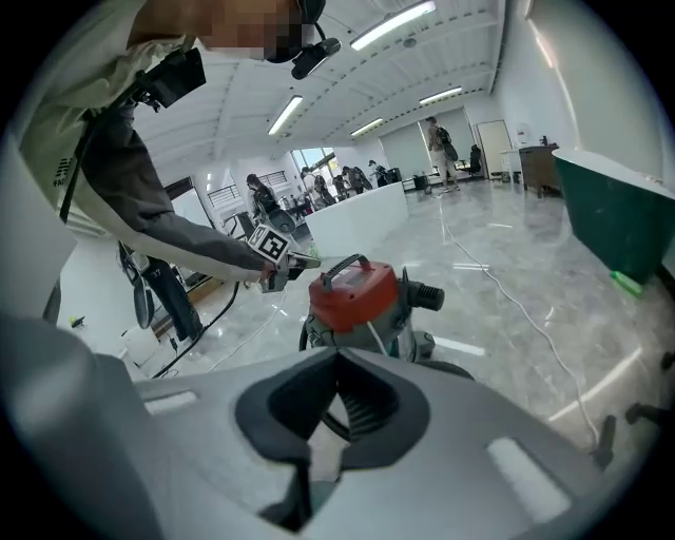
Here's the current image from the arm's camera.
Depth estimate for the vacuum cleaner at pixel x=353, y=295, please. 32.8 centimetres
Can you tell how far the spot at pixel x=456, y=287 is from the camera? 77.7 centimetres
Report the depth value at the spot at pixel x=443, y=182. 348.7 centimetres
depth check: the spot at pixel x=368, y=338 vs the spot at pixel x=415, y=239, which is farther the spot at pixel x=415, y=239
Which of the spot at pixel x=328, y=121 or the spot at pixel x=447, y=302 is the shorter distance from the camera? the spot at pixel x=447, y=302
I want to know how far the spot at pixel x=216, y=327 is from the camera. 142.4 centimetres
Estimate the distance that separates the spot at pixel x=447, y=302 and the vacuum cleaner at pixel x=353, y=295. 67.3 centimetres
